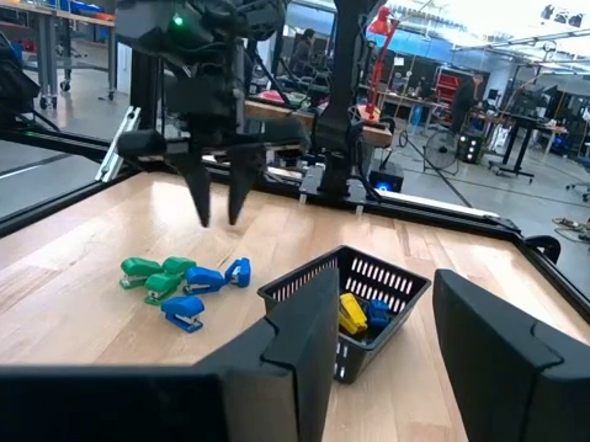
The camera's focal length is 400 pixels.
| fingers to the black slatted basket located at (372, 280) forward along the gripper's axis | 0.30m |
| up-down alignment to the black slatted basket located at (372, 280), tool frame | down: 0.17m |
